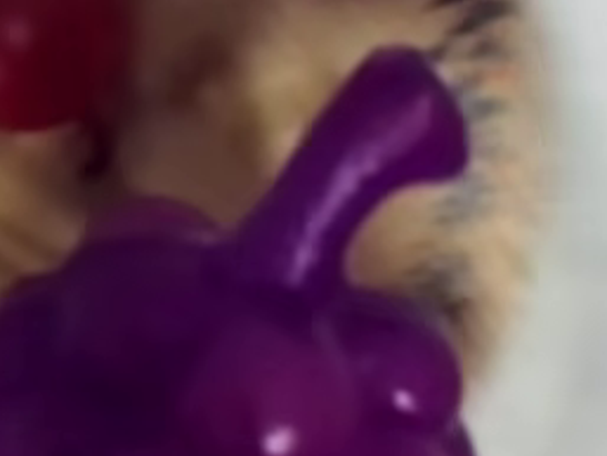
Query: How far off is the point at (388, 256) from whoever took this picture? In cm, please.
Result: 21.6 cm
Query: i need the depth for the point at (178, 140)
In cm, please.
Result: 22.0 cm
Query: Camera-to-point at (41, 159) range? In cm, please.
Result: 22.7 cm
